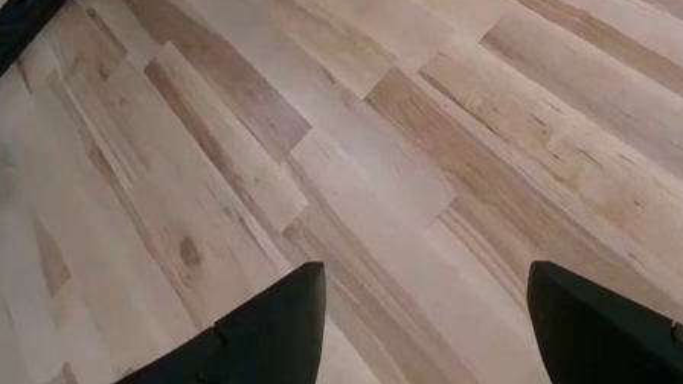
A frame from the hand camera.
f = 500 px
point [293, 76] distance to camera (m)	0.45
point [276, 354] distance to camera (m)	0.07
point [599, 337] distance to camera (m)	0.07
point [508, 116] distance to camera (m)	0.34
